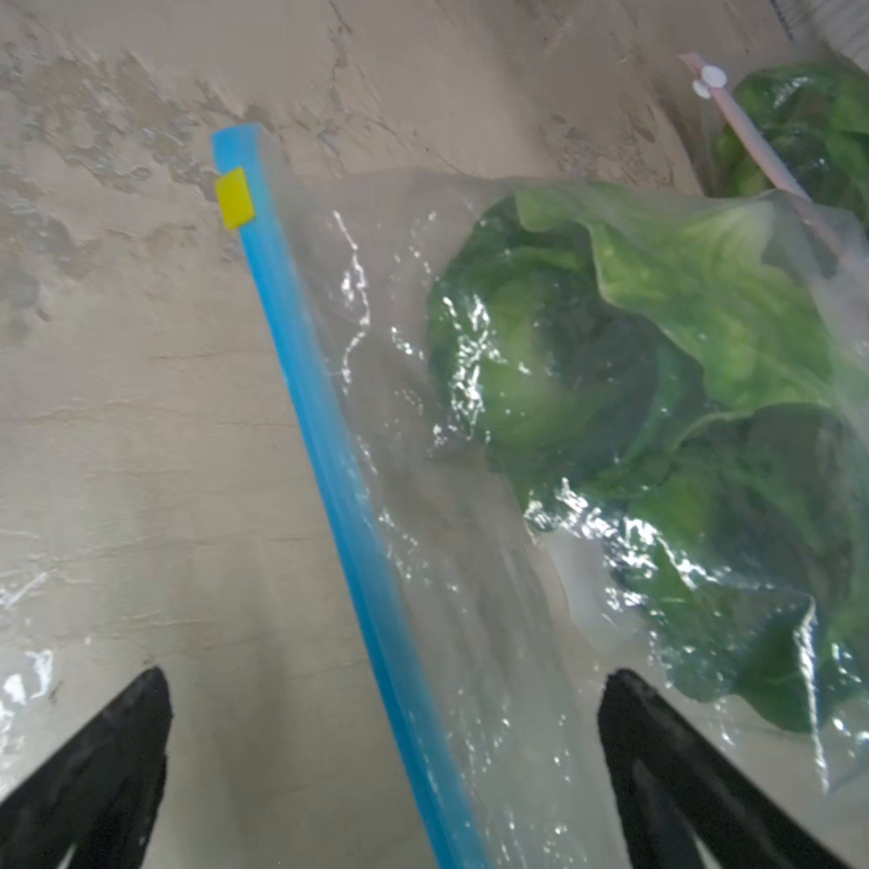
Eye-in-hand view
**Please tell me the depth of the yellow slider at pixel x=235, y=197 as seen from the camera. Use inches.**
5.2in.

**Is the yellow slider at pixel x=235, y=197 right of the gripper or left of it?**
Left.

